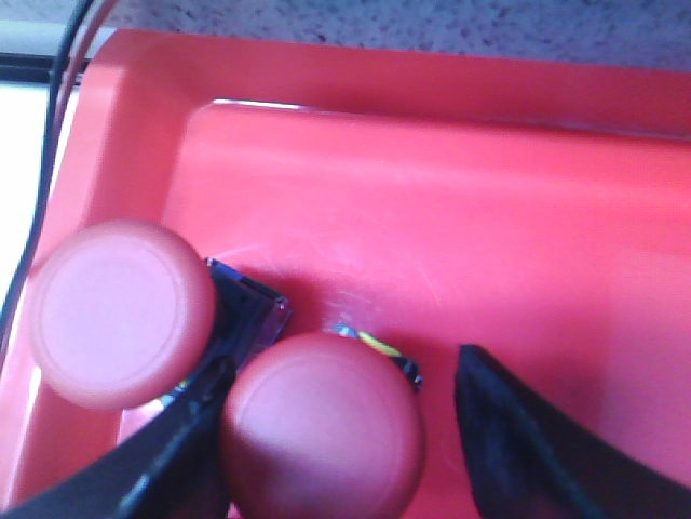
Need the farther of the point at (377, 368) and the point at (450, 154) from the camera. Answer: the point at (450, 154)
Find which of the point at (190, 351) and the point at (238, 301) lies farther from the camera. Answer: the point at (238, 301)
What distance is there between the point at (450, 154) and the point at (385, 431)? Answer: about 11.9 centimeters
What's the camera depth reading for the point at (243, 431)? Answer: about 9.2 centimeters
